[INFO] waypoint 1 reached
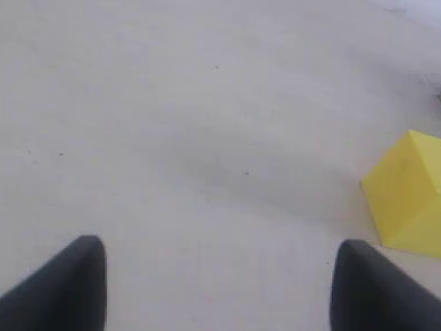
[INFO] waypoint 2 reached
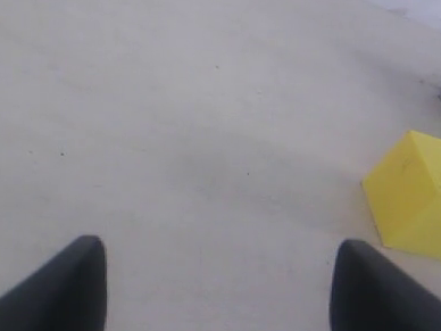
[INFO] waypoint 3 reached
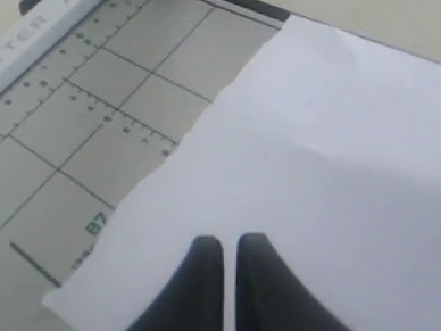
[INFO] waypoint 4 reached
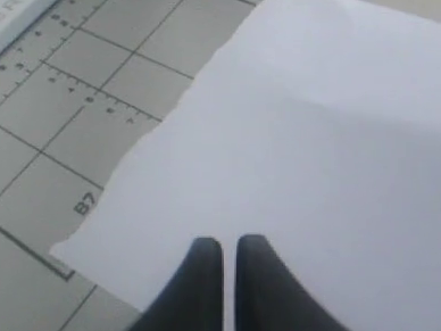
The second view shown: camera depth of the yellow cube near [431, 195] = 354 millimetres.
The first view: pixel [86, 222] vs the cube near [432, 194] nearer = Pixel [86, 222].
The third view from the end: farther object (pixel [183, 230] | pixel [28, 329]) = Pixel [183, 230].
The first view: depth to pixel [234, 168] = 378 millimetres.
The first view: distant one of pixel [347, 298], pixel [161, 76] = Pixel [161, 76].
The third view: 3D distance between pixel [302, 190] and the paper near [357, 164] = 18 millimetres.
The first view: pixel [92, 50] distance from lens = 398 millimetres.
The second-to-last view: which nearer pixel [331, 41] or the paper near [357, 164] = The paper near [357, 164].
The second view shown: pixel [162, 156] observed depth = 356 millimetres.
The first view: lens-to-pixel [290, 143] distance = 424 millimetres.
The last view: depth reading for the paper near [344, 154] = 163 millimetres.
